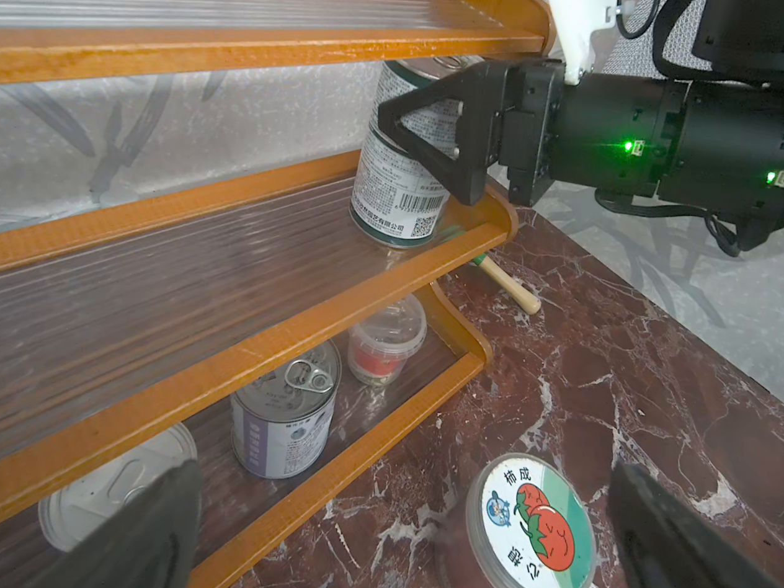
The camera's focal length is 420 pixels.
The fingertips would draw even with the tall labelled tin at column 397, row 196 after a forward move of 0.204 m.
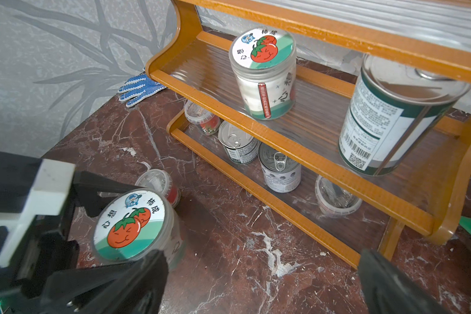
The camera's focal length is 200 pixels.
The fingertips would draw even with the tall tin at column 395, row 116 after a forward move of 0.086 m.
